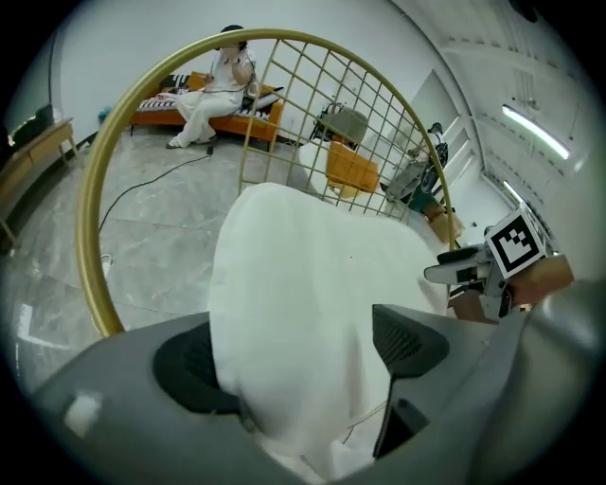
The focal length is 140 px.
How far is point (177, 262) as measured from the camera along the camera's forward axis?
0.483m

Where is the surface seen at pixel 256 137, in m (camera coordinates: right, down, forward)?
(-0.503, -1.035, 1.231)

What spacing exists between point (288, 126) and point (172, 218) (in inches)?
75.30

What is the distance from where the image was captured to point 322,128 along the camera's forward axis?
123.7 centimetres

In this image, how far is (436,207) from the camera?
279.8 cm

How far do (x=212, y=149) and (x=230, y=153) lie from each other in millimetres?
175

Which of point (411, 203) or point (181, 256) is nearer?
point (181, 256)

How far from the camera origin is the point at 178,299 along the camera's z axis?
0.410 metres

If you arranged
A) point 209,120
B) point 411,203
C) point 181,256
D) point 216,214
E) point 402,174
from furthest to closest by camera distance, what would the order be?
point 411,203, point 402,174, point 209,120, point 216,214, point 181,256

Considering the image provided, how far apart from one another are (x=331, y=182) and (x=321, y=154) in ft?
0.845

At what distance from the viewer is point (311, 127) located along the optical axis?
1751mm

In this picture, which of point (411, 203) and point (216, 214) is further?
point (411, 203)

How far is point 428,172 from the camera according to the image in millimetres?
1593

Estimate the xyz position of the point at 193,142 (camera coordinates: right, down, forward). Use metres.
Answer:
(-1.088, -0.944, 1.015)

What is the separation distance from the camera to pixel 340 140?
119.9 cm

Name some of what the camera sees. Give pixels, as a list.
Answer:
- cushion [313, 303]

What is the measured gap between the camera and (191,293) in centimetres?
45.0

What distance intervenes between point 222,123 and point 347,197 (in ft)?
4.421
